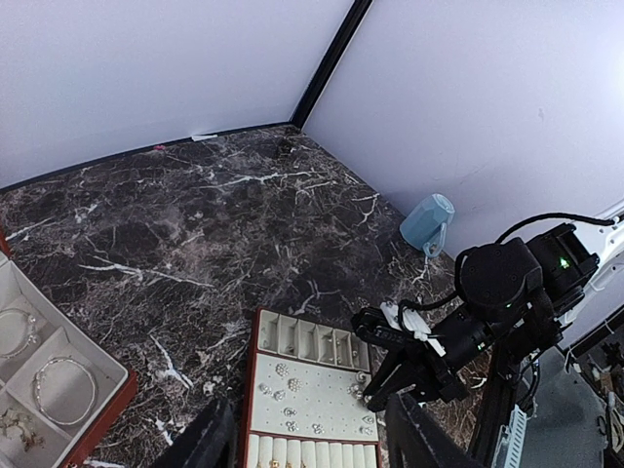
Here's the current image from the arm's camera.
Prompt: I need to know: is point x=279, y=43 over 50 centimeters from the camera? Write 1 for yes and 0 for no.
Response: 1

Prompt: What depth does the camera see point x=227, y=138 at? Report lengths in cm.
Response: 66.3 centimeters.

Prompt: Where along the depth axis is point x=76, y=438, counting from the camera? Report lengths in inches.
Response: 6.8 inches.

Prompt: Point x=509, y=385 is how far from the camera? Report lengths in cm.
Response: 50.3 centimeters.

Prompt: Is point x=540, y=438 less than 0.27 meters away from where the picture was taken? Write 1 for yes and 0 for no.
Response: 0

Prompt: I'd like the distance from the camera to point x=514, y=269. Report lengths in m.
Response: 0.242 meters.

